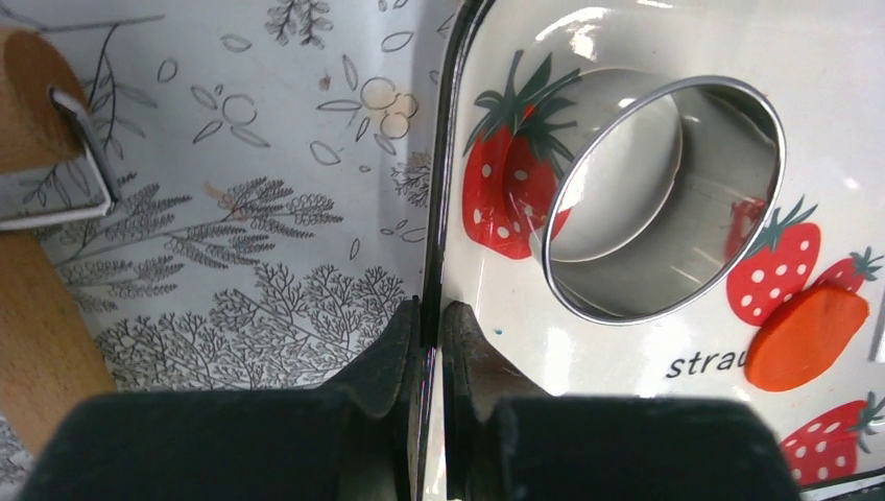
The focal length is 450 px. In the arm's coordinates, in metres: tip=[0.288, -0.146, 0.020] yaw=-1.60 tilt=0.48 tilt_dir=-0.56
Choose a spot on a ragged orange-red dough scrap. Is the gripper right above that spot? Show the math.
Ragged orange-red dough scrap: at (806, 333)
Going straight down, the gripper lands at: (432, 297)
Gap right in the picture ≈ 0.178 m
Gap up in the picture ≈ -0.042 m
Picture right, in the arm's axes = (cos(yaw), sin(yaw)) = (cos(-1.60), sin(-1.60)) = (-0.029, -1.000)
Picture up, in the arm's axes = (-sin(yaw), cos(yaw)) = (1.000, -0.029)
Move = gap right × picture right + gap up × picture up = 0.178 × (-0.029, -1.000) + (-0.042) × (1.000, -0.029) = (-0.047, -0.177) m
Goal = tip + move = (0.288, -0.146) + (-0.047, -0.177) = (0.241, -0.323) m
Distance to move = √((-0.047)² + (-0.177)²) = 0.183 m
Lined up (within 0.02 m)? 0.183 ≥ 0.02, so no
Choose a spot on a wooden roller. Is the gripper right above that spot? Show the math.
Wooden roller: at (53, 373)
Going straight down, the gripper lands at: (432, 297)
Gap right in the picture ≈ -0.105 m
Gap up in the picture ≈ 0.005 m, ignoring height (the point only appears below the landing spot because of the viewpoint)
Picture right, in the arm's axes = (cos(yaw), sin(yaw)) = (cos(-1.60), sin(-1.60)) = (-0.029, -1.000)
Picture up, in the arm's axes = (-sin(yaw), cos(yaw)) = (1.000, -0.029)
Move = gap right × picture right + gap up × picture up = -0.105 × (-0.029, -1.000) + 0.005 × (1.000, -0.029) = (0.008, 0.105) m
Goal = tip + move = (0.288, -0.146) + (0.008, 0.105) = (0.296, -0.041) m
Distance to move = √(0.008² + 0.105²) = 0.105 m
Lined up (within 0.02 m)? 0.105 ≥ 0.02, so no
